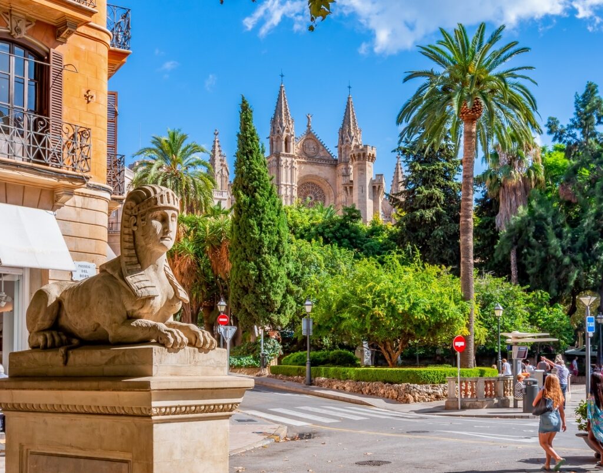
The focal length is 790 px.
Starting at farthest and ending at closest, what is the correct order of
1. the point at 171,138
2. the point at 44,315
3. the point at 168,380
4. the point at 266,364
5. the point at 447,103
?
the point at 171,138
the point at 266,364
the point at 447,103
the point at 44,315
the point at 168,380

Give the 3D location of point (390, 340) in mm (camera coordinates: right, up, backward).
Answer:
(3741, -4375, -33344)

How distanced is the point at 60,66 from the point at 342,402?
54.9 ft

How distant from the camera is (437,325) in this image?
3241cm

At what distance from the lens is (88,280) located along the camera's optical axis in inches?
199

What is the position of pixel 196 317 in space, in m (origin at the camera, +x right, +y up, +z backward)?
(-6.89, -5.32, -52.09)

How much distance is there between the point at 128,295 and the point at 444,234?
163ft

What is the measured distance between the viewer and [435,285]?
33.4m

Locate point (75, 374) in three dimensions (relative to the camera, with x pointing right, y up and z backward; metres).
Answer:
(-1.38, -0.84, -4.82)

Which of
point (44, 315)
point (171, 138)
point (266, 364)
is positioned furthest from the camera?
point (171, 138)

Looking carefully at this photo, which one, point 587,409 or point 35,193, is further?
point 35,193

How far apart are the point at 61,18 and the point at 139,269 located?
15007 mm

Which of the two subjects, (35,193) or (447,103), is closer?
(35,193)

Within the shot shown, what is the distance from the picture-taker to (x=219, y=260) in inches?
1870

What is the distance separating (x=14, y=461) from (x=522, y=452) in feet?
39.3

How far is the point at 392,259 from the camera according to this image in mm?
39062

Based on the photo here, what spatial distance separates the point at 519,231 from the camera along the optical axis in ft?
160

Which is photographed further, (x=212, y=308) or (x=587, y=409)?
(x=212, y=308)

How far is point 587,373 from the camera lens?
24922 millimetres

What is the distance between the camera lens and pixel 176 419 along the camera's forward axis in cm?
445

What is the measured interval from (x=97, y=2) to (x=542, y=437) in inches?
580

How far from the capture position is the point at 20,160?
1748 centimetres

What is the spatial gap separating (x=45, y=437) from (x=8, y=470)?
1.35ft
